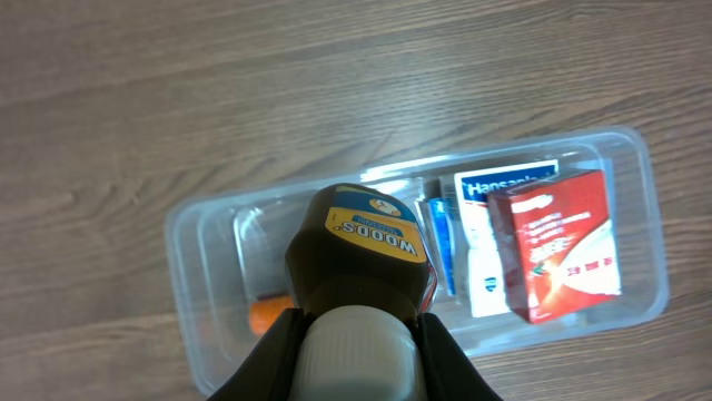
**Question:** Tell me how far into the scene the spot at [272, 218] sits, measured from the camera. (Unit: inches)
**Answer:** About 12.9 in from the camera.

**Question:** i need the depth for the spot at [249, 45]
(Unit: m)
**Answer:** About 0.325 m from the camera.

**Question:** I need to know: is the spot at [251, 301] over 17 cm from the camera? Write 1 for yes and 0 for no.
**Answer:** 1

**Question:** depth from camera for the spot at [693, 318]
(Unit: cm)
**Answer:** That's 34.2 cm.

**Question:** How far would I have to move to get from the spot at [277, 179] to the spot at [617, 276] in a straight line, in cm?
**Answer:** Somewhere around 27.4 cm.

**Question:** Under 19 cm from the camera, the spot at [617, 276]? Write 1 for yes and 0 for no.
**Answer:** 0

